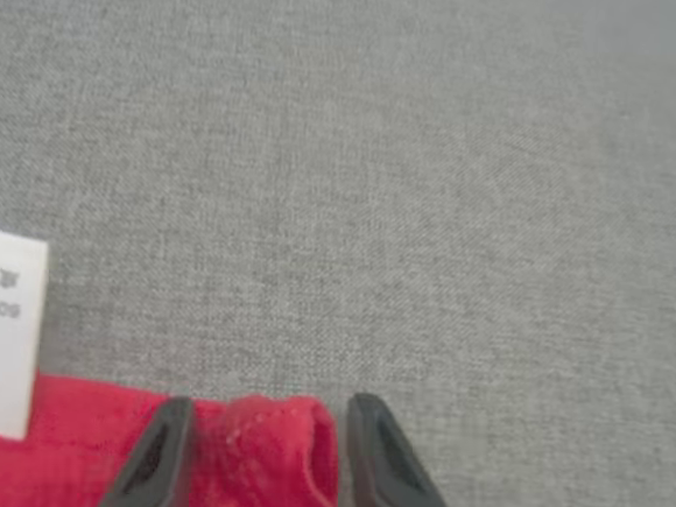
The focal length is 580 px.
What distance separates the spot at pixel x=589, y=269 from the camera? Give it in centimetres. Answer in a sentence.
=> The z-distance from the camera to the spot at pixel x=589, y=269 is 13.9 centimetres.
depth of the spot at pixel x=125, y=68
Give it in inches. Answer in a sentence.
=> Looking through the camera, the spot at pixel x=125, y=68 is about 5.3 inches away.
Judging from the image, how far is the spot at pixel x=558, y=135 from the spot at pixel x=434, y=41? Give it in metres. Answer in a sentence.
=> The direct distance between the spot at pixel x=558, y=135 and the spot at pixel x=434, y=41 works out to 0.042 metres.
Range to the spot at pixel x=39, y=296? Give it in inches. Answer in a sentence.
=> The camera sees the spot at pixel x=39, y=296 at a depth of 3.1 inches.
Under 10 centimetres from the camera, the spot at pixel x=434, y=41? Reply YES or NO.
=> NO
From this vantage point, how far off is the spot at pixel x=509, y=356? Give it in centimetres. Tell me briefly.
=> The depth of the spot at pixel x=509, y=356 is 11.9 centimetres.
